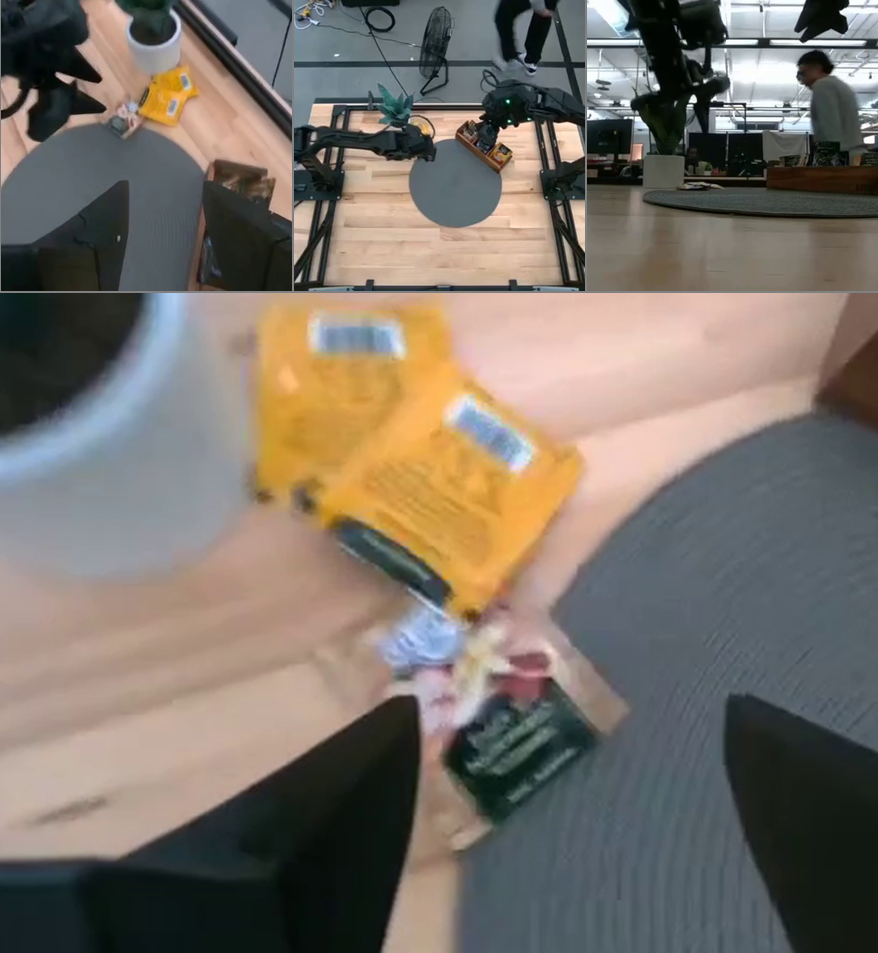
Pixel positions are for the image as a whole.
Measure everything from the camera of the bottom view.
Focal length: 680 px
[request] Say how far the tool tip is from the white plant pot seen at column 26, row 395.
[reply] About 14.7 centimeters.
